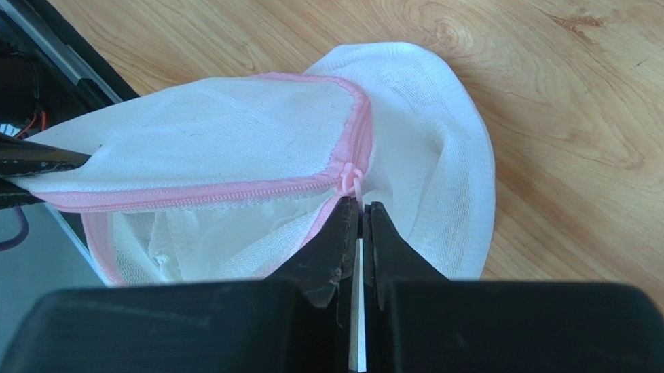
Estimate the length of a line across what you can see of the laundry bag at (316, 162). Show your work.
Real size ≈ 16.7 cm
Edge pixels: (79, 167), (492, 159)
Apparent size = √((492 - 79)² + (167 - 159)²) = 413 px
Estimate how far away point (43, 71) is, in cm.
38.4
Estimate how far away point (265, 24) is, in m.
0.286
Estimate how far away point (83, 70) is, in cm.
38.2
